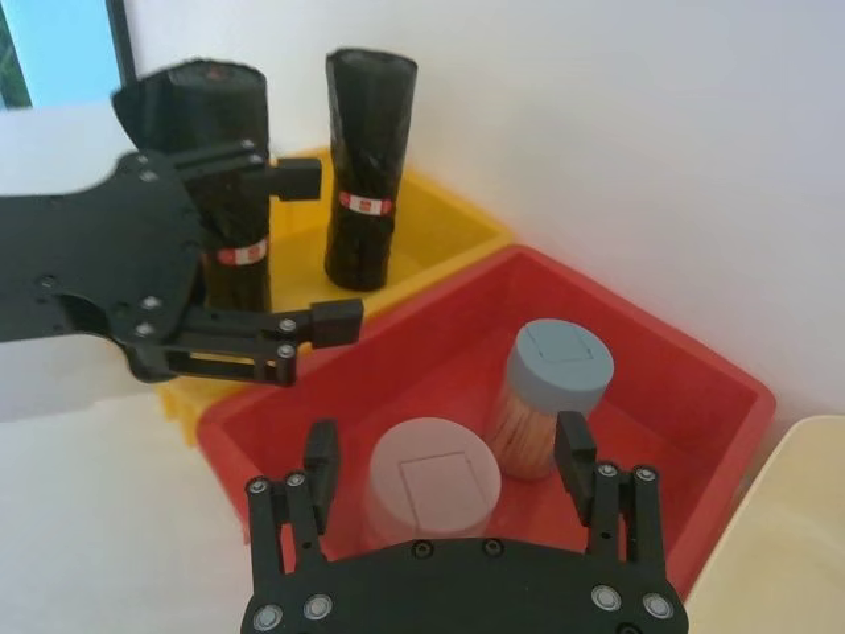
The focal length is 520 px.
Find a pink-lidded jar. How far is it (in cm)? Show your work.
Location: (432, 482)
Opposite edges: (368, 483), (500, 471)
Apparent span = √((500 − 368)² + (483 − 471)²) = 133 px
Physical span ≈ 4.8 cm
Depth = focal length × physical span / apparent span = 520 × 4.8 / 133 = 18.8 cm
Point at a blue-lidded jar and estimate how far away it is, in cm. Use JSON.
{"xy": [561, 383], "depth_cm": 23.5}
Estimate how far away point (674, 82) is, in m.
0.28
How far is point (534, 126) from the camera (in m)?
0.35
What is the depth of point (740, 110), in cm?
26.2
